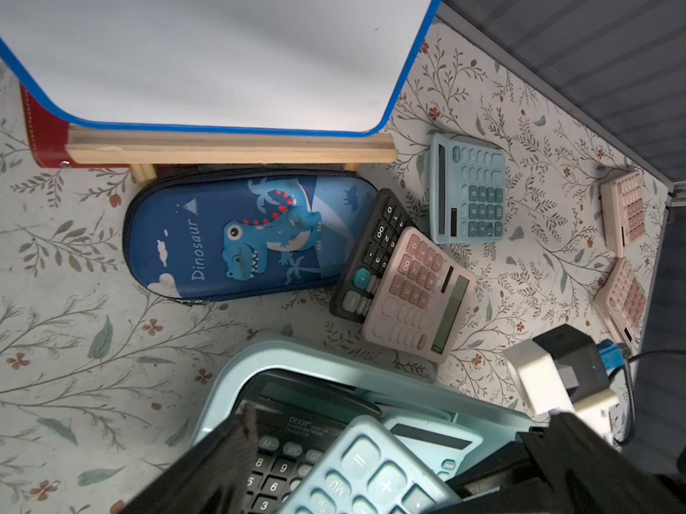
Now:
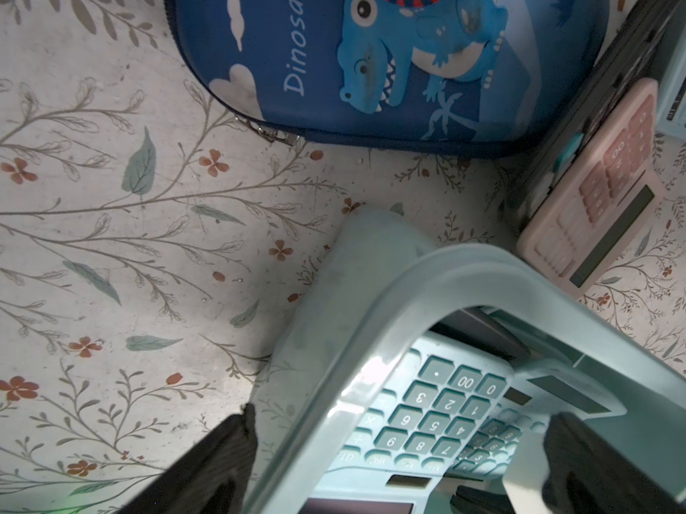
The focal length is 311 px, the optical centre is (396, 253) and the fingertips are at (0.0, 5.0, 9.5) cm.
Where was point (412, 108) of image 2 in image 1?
[274, 270]
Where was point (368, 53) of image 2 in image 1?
[239, 251]
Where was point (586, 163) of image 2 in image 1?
[387, 277]
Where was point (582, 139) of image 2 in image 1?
[367, 268]
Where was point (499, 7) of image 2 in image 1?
[314, 212]
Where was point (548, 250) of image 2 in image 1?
[388, 333]
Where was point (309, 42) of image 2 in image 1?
[205, 253]
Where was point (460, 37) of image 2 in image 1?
[292, 232]
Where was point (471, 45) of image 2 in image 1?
[301, 233]
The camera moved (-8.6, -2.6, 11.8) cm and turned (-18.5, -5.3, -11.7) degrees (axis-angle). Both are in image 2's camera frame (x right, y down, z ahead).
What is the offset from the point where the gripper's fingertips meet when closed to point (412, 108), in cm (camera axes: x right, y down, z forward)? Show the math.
In image 1: (274, 270)
Lens distortion: small
Without the rotation = (274, 270) rotated by (18.5, 5.3, 11.7) degrees = (311, 146)
Parallax in x = 311 - 412 = -101 px
Pixels from centre = 311 - 396 = -85 px
Depth = (focal length · move right - pixels from centre · move ahead) / parallax = (311 · (-8.6) - (-85) · 11.8) / (-101) = (-2674.6 - (-1003)) / (-101) = -1671.6 / (-101) = 16.6 cm
Right of the camera ≈ 0.9 cm
Down from the camera ≈ -7.2 cm
Offset = (right, down, depth) - fingertips = (0.9, -7.2, 16.6) - (0.0, 5.0, 9.5) = (0.9, -12.2, 7.1) cm
Is that point where the fingertips would close? no
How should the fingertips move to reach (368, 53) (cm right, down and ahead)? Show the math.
In image 1: (239, 251)
Lens distortion: small
Without the rotation = (239, 251) rotated by (18.5, 5.3, 11.7) degrees = (278, 119)
Parallax in x = 278 - 368 = -90 px
Pixels from centre = 278 - 396 = -118 px
Depth = (focal length · move right - pixels from centre · move ahead) / parallax = (311 · (-8.6) - (-118) · 11.8) / (-90) = (-2674.6 - (-1392.4)) / (-90) = -1282.2 / (-90) = 14.2 cm
Right of the camera ≈ -1.3 cm
Down from the camera ≈ -8.6 cm
Offset = (right, down, depth) - fingertips = (-1.3, -8.6, 14.2) - (0.0, 5.0, 9.5) = (-1.3, -13.6, 4.7) cm
Is that point where the fingertips would close? no
